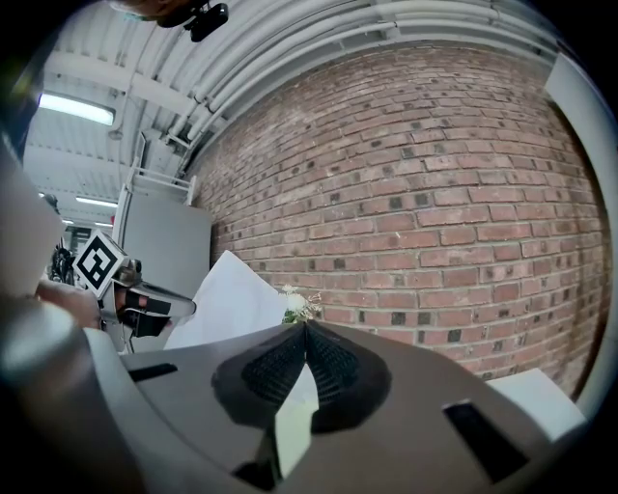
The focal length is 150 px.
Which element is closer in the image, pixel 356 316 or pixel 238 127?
pixel 356 316

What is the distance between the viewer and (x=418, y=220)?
1.188 feet

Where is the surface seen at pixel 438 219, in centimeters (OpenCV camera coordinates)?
(37.4, -8.4, 33.1)

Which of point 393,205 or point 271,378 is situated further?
point 393,205

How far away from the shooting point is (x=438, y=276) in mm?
324

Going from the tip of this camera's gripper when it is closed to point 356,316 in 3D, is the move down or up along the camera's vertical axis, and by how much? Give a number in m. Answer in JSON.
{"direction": "down", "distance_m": 0.167}

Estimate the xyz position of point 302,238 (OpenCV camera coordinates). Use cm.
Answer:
(-2.2, -3.8, 55.3)

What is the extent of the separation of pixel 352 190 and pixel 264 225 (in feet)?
1.379

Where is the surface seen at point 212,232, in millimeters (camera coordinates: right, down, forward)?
(-685, -119, 934)

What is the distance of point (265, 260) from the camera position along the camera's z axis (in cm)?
64.5

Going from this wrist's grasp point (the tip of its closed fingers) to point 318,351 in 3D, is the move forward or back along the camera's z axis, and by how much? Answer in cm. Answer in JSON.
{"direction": "back", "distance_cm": 1.8}

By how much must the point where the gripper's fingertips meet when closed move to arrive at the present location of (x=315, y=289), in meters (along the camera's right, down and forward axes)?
(0.032, 0.096, 0.405)

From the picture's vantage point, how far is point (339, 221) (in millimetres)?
485

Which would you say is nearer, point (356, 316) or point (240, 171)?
point (356, 316)

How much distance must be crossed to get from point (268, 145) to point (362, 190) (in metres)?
0.621

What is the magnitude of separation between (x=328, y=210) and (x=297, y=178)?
0.216 metres

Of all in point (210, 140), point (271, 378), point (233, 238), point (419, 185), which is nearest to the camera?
point (271, 378)

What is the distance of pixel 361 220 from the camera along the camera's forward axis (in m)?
0.448

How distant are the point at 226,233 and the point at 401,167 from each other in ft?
3.074

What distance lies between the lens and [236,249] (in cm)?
76.7

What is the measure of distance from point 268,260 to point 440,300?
64.1 cm

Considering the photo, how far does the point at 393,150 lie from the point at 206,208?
1306mm

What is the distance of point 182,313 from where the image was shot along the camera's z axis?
0.174m

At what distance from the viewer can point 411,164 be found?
371 millimetres

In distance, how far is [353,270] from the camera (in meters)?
0.450

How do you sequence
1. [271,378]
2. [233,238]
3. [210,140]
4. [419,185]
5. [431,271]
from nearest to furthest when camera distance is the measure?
[271,378] < [431,271] < [419,185] < [233,238] < [210,140]

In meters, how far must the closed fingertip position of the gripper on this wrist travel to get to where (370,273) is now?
0.374
